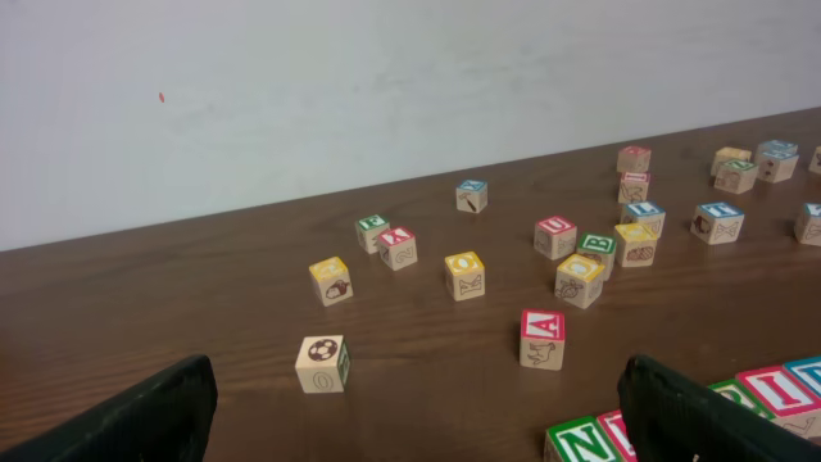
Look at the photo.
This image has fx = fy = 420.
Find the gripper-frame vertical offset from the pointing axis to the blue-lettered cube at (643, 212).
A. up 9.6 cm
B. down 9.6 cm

B

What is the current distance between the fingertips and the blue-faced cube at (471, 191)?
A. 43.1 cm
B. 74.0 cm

A

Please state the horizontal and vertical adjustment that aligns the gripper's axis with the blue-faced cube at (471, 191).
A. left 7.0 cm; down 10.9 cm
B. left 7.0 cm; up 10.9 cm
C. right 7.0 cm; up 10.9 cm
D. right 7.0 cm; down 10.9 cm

D

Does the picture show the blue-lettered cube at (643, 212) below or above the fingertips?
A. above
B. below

A

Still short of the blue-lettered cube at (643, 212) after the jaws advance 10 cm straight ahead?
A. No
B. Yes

B

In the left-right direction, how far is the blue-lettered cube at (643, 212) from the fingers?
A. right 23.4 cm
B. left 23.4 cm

A

